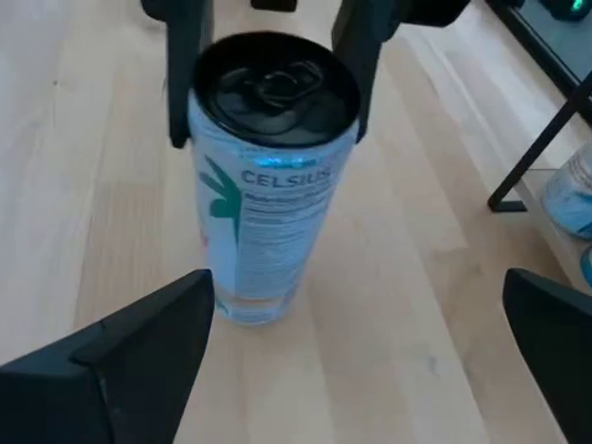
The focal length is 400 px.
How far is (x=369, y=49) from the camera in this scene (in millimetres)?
151

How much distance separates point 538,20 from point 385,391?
11.176 feet

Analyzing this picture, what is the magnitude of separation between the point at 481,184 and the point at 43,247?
0.36 m

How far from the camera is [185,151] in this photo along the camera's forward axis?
0.33 meters

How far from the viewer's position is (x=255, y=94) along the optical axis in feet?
0.42

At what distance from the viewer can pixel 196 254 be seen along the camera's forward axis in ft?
0.92

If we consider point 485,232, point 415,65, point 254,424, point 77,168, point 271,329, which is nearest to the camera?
point 254,424

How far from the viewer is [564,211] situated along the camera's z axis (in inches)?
10.94

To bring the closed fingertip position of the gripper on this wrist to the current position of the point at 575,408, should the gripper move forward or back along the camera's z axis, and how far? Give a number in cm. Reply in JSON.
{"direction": "back", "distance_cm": 3.0}

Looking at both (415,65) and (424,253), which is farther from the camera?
(415,65)

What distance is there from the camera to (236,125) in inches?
4.79

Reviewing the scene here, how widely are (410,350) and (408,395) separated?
0.03 meters

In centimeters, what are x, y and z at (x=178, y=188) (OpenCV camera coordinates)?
(-8.9, -2.6, 31.1)

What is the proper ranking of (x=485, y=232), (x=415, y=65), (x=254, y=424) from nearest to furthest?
(x=254, y=424)
(x=485, y=232)
(x=415, y=65)

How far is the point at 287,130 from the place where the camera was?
0.403 ft

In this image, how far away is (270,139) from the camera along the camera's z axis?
0.12 m

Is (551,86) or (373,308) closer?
(373,308)

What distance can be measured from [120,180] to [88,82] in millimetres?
123

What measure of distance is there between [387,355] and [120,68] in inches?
13.61

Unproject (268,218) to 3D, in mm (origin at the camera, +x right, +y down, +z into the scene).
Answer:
(-10, -1, 147)

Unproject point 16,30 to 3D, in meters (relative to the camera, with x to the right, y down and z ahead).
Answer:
(-0.263, -0.181, 0.394)

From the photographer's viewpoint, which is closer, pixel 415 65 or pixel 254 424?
pixel 254 424

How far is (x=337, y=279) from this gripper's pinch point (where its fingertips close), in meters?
0.18

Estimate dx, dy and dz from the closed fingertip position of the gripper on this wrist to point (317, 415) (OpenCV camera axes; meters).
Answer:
(-0.005, 0.092, 0.121)

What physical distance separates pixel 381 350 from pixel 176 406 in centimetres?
19.4

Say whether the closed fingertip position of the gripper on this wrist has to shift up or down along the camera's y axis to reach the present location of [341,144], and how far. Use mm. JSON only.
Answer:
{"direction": "up", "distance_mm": 43}

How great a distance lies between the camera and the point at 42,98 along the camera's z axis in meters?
0.34
